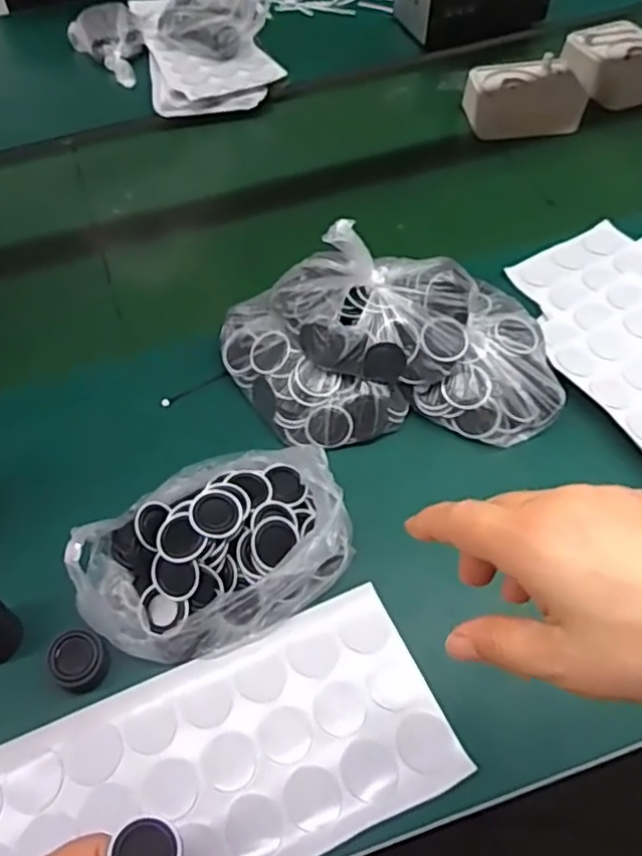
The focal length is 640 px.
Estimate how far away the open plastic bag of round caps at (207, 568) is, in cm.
47.7
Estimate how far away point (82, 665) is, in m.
0.441
